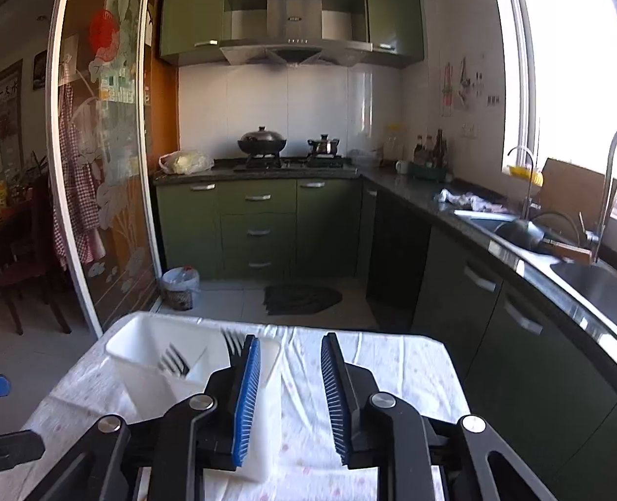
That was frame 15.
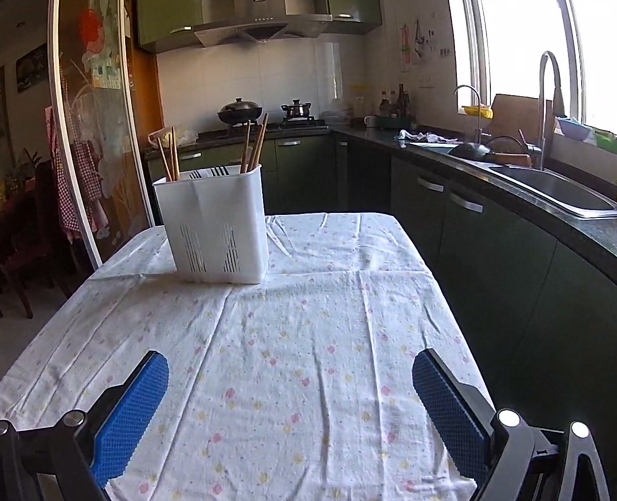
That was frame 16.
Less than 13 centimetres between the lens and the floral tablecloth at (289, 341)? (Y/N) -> N.
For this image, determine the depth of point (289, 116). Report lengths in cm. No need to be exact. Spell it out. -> Two hundred four centimetres.
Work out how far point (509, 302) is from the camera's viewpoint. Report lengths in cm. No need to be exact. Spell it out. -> Fifty-six centimetres.
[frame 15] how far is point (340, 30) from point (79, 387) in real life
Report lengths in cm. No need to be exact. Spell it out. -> Two hundred fifty centimetres.
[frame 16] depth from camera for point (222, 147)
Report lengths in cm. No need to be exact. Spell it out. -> One hundred eighty-two centimetres.
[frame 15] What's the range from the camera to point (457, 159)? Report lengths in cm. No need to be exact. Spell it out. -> One hundred sixty centimetres.
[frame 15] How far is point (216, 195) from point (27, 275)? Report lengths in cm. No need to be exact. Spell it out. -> One hundred thirty centimetres.
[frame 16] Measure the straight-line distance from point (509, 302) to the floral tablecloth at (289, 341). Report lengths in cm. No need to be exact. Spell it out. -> Fifty-three centimetres.
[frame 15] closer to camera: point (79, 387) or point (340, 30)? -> Point (79, 387).
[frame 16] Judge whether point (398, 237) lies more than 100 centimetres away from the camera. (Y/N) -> N.
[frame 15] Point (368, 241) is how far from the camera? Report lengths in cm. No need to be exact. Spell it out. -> One hundred seventy-three centimetres.
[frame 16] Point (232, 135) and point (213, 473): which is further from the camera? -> Point (232, 135).
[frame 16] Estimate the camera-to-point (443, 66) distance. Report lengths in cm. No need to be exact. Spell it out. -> One hundred thirty-eight centimetres.
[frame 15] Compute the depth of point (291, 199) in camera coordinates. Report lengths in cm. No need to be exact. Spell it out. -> One hundred seventy-nine centimetres.
